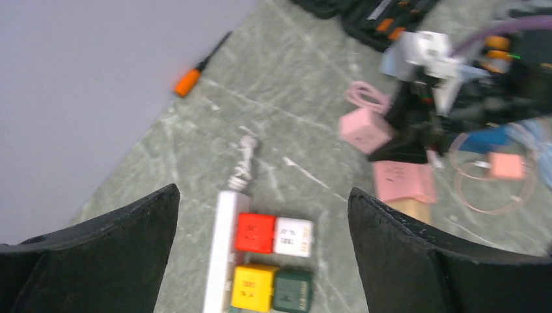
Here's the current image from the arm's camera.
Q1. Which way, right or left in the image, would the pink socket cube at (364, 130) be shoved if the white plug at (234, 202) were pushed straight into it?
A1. right

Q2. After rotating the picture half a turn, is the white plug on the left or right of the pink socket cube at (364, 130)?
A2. right

